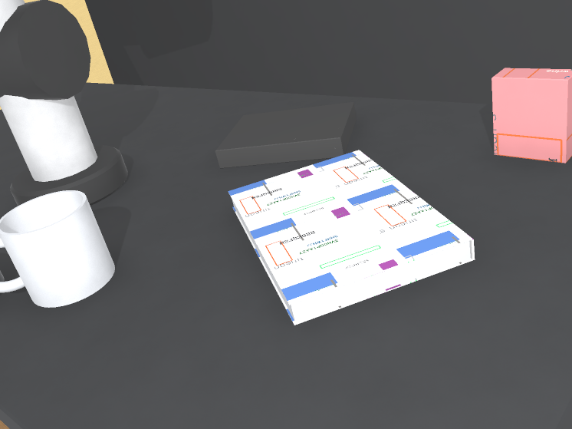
Input: How much farther from the viewer is the book seen at x=344, y=234 than the surface at x=558, y=374? Tell me briefly.
Output: by 14.7cm
Input: Checking: how far is the book seen at x=344, y=234 from the surface at x=100, y=138? Tell me briefly.
Output: Somewhere around 58.2cm.
Input: Which has the larger depth value, the box seen at x=535, y=113 or the surface at x=483, y=66? Tell me briefly.
Output: The surface at x=483, y=66 is further.
Input: What's the length of the vector from the mug seen at x=53, y=250 to the box seen at x=535, y=113? Tell me briefly.
Output: 45.4cm or so.
Input: In terms of distance to the camera, which is greater: the surface at x=100, y=138 or the mug seen at x=53, y=250? Tell me briefly.
Output: the surface at x=100, y=138
Input: How far away does the surface at x=280, y=193 sit from the point where this was shot? Tell me briefly.
Output: 57.9cm from the camera.
Input: What is the distance between the surface at x=225, y=94 and the surface at x=558, y=374, measured point to point? Tell me briefly.
Output: I get 78.2cm.
Input: closest to cam between the surface at x=34, y=221 and the surface at x=225, y=94? Tell me briefly.
Output: That's the surface at x=34, y=221.
